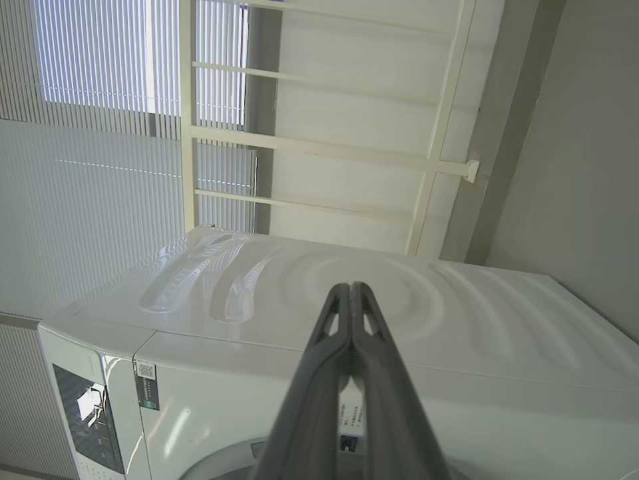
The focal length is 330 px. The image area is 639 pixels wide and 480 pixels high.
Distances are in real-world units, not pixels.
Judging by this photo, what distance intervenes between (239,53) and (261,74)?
0.084 meters

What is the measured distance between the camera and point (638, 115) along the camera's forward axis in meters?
0.539

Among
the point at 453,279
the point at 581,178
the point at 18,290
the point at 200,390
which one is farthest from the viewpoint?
the point at 18,290

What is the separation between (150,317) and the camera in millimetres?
386

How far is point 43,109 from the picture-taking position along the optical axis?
43.26 inches

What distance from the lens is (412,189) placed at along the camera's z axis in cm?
105.3

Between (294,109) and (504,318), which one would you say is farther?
(294,109)

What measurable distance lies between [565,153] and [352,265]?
23.94 inches

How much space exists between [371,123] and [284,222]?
0.428 m

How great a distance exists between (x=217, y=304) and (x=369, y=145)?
77.7cm

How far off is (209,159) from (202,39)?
34.1 centimetres

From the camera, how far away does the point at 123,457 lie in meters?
0.374

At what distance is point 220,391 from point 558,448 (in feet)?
1.105

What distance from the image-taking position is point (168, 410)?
33.5 cm

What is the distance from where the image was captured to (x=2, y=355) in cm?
147.4

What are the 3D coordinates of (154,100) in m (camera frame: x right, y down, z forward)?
(-0.520, -0.438, 1.056)

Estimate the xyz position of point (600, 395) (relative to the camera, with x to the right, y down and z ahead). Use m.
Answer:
(0.299, 0.166, 0.327)

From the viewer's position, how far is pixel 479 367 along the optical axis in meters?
0.360

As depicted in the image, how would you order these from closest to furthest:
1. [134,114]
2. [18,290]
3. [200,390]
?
[200,390]
[134,114]
[18,290]

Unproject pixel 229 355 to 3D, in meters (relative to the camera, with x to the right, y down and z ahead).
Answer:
(-0.092, 0.118, 0.342)

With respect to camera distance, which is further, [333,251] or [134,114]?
[134,114]

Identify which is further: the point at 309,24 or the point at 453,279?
the point at 309,24

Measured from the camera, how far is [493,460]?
31.7 cm
